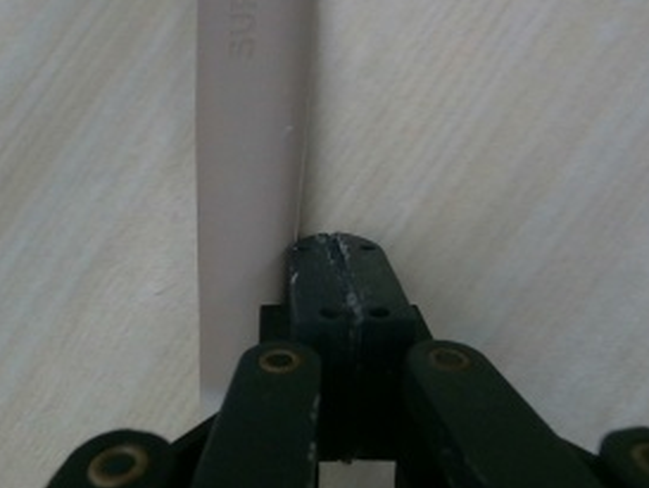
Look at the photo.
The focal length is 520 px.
[request] How far does the camera sit from the spot at (x=127, y=82) (metres)? Roughly is fine. Answer in JSON.
[reply] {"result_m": 0.12}
[request] How far does the camera sit from the spot at (x=139, y=22) (metres)? Roughly is fine. Answer in JSON.
[reply] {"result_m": 0.12}
[request] How far does the camera sit from the spot at (x=82, y=177) (metres)? Roughly is fine. Answer in JSON.
[reply] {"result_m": 0.12}
